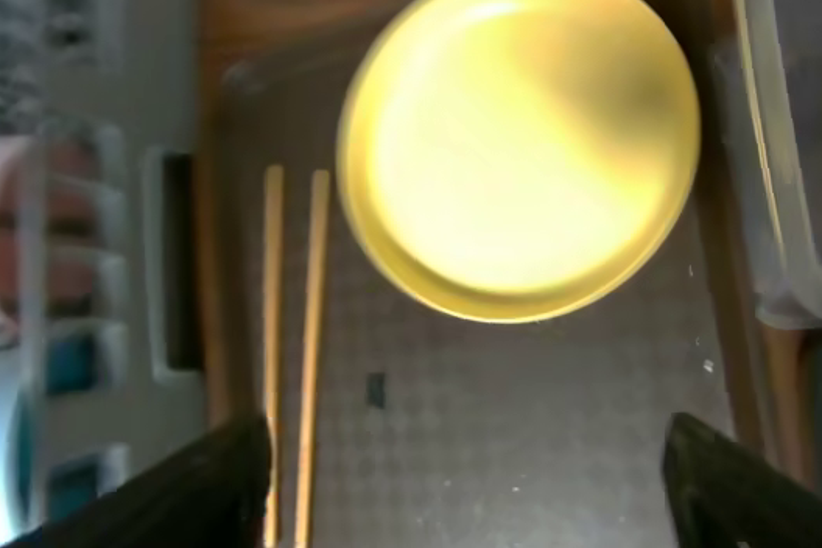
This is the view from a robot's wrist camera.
(1) how far till the fingertips are even with the chopsticks
[a] 18.6 cm [b] 39.5 cm
Solution: a
(2) How far should the end effector advance along its axis to be level with the yellow plate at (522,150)?
[a] 10.3 cm [b] 20.5 cm
Solution: b
(3) What left-right shift would put the TCP in line with the chopsticks?
[a] left: 9.2 cm [b] right: 9.2 cm
Solution: a
(4) need to line up on the yellow plate, how much each way
[a] right: 3.2 cm, up: 1.7 cm [b] left: 3.2 cm, up: 1.7 cm
Solution: a
